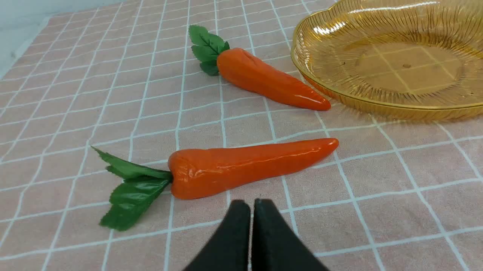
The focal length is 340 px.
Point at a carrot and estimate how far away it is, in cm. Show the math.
Pixel: (240, 67)
Endpoints: (247, 90), (262, 62)
Size in the image = √((262 − 247)² + (90 − 62)²) = 32 px
True size ≈ 3.4 cm
Depth = focal length × true size ÷ size in the image = 340 × 3.4 ÷ 32 = 36.1 cm
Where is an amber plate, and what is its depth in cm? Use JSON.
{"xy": [388, 54], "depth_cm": 39.8}
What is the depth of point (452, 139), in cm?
28.7
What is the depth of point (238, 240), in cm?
8.7
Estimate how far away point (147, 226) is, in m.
0.272
